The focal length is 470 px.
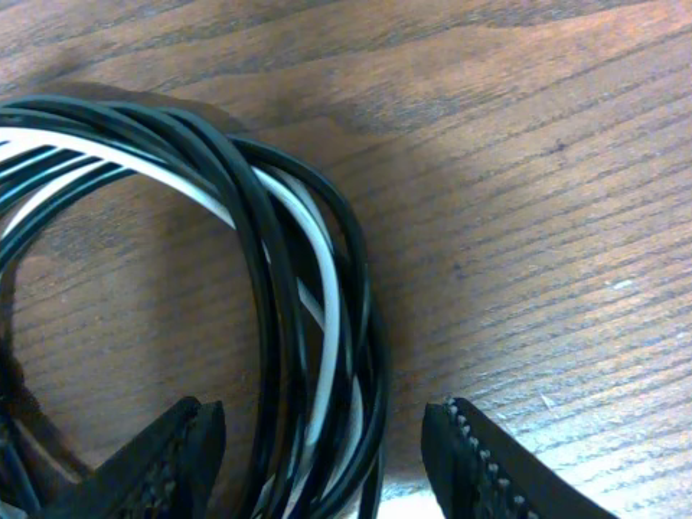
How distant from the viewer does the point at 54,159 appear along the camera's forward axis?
10.7 centimetres

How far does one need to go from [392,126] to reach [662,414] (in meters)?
0.09

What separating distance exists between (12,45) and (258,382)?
110mm

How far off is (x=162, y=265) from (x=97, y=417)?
4.2 centimetres

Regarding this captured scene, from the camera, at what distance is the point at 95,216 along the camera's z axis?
0.12 m

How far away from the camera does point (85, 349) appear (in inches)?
4.56

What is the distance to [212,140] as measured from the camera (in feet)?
0.34

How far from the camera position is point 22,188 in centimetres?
10.9

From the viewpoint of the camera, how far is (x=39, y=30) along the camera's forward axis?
0.390 feet

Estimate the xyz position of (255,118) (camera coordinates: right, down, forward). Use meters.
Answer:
(-0.023, -0.035, 0.117)

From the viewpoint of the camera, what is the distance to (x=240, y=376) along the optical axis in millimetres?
115

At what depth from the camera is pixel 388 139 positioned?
0.12 m

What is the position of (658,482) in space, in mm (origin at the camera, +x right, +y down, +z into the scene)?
(73, 52, 112)

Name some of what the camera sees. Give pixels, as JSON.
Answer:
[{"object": "cables", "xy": [278, 274]}]

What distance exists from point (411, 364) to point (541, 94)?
73 mm
